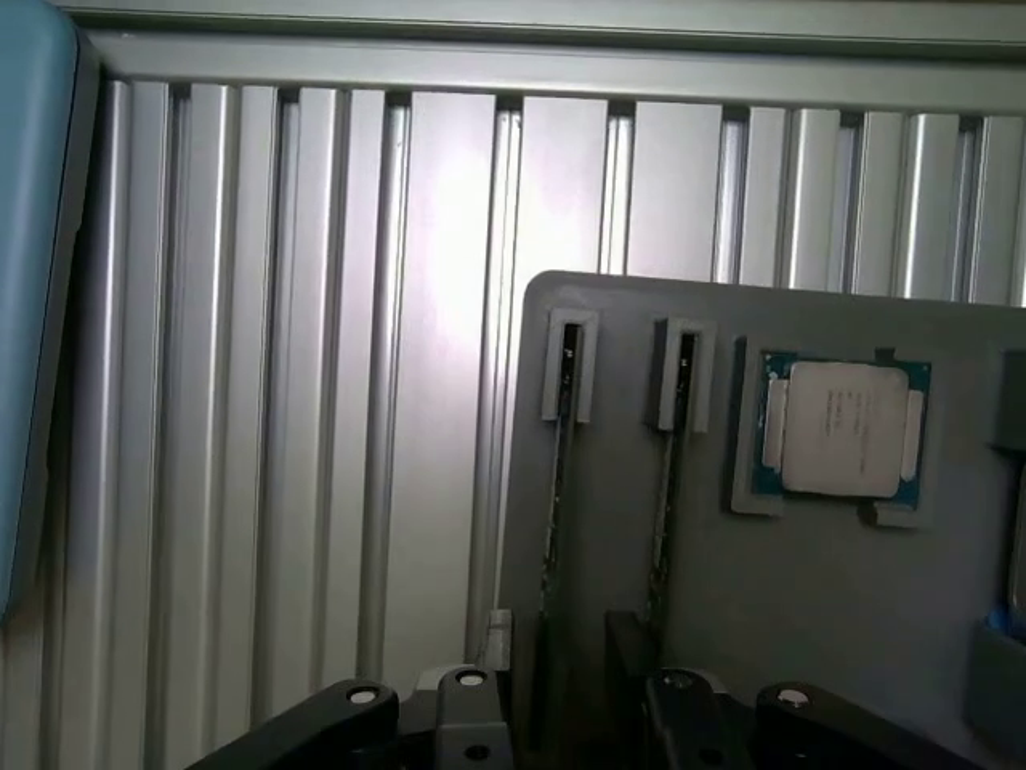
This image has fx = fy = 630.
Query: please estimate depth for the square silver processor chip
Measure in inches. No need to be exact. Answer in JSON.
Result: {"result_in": 8}
